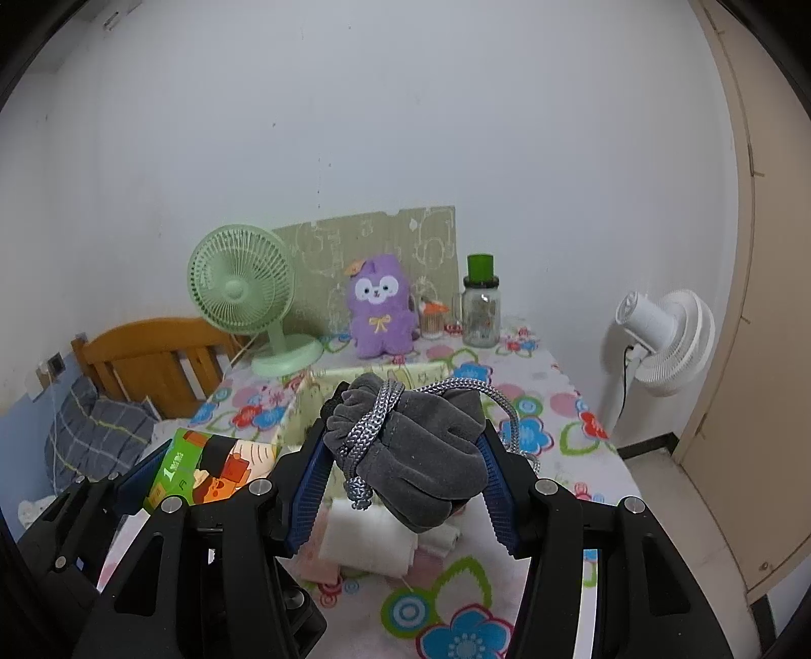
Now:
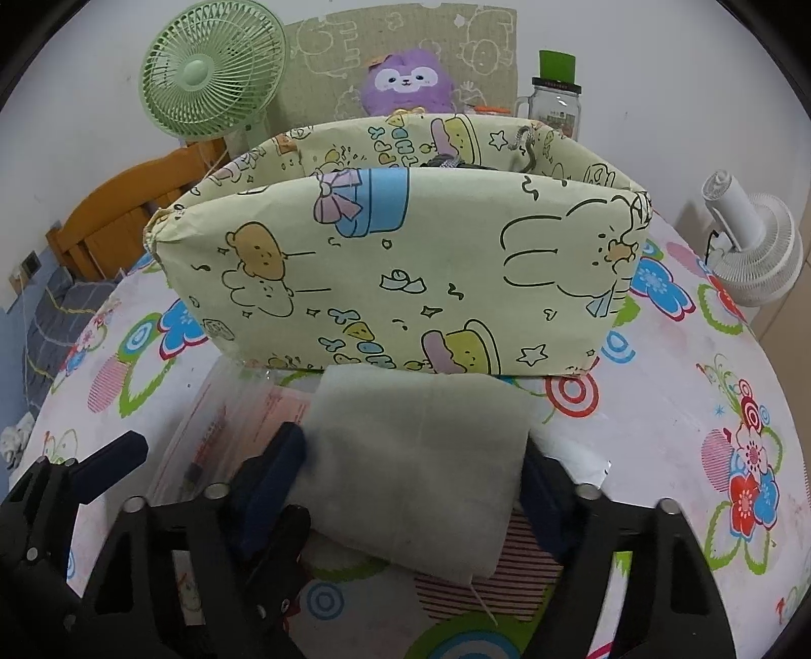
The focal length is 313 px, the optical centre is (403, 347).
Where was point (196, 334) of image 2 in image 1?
hidden
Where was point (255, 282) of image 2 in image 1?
hidden
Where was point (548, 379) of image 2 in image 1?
hidden
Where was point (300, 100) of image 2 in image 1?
[301, 291]
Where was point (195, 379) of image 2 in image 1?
hidden
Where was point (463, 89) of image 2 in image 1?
[418, 283]
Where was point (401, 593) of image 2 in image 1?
[381, 580]
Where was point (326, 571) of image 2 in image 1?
[352, 575]
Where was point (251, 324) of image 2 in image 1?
hidden
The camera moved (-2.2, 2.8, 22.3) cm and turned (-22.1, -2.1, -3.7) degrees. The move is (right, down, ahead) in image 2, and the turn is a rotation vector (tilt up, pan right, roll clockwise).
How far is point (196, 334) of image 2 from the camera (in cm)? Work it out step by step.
Match in image 1: hidden, so can't triangulate
Depth by eye ~ 19.0 cm
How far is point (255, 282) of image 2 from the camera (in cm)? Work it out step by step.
Match in image 1: hidden, so can't triangulate
Depth by eye ~ 10.6 cm
